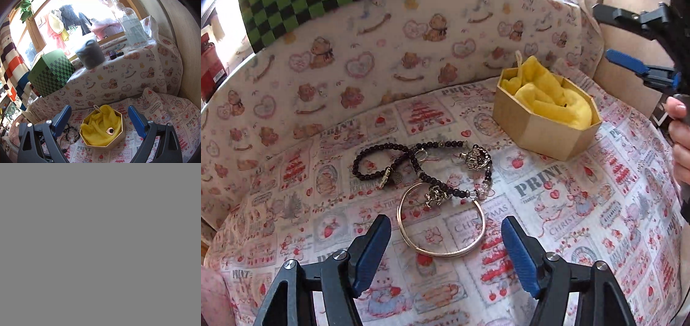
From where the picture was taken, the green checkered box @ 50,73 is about 20.9 centimetres away.
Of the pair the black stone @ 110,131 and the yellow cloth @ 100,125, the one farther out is the yellow cloth.
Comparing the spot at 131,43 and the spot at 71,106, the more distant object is the spot at 71,106.
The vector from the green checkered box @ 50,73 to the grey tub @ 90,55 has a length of 14.1 centimetres.
